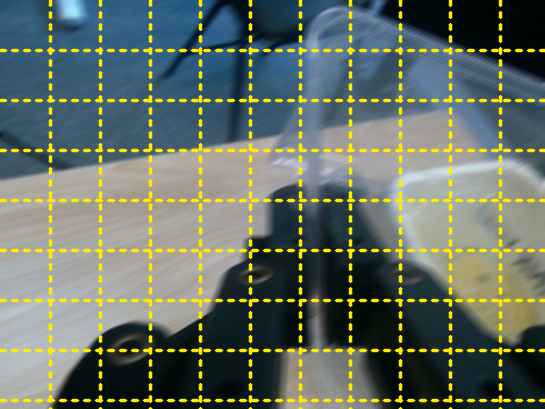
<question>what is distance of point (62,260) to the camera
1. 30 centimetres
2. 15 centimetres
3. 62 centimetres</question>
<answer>1.</answer>
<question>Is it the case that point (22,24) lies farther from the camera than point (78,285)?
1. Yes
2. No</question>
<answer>1.</answer>
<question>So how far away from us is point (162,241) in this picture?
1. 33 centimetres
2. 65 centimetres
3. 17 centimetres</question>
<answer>1.</answer>
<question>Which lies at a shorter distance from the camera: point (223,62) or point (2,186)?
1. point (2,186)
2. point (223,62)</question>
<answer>1.</answer>
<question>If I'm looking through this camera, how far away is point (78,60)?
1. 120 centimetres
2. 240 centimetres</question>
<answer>1.</answer>
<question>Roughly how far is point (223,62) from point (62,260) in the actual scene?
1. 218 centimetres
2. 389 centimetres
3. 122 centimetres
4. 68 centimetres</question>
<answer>3.</answer>
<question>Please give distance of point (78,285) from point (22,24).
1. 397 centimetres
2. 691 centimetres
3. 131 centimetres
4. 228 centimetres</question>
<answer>3.</answer>
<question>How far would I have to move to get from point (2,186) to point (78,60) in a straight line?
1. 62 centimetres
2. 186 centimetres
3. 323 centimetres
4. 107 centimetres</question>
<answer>4.</answer>
